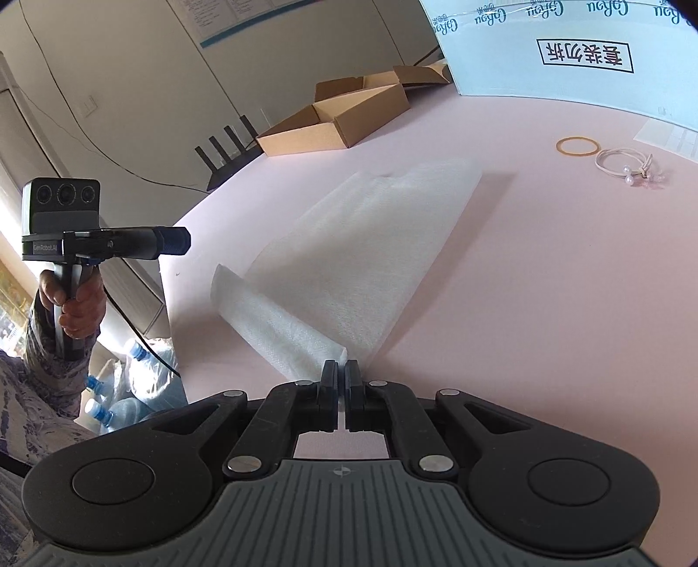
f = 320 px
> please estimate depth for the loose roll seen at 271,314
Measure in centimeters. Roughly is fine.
The loose roll seen at 271,314 sits about 22 cm away.
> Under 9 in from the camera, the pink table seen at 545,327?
yes
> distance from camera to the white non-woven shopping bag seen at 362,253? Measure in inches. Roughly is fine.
10 in, roughly.
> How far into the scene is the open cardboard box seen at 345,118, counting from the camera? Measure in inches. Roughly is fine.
The camera is 17 in from the open cardboard box seen at 345,118.
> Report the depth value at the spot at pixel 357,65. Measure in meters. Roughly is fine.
About 1.67 m from the camera.
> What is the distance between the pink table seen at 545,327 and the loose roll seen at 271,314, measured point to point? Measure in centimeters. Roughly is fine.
approx 17 cm
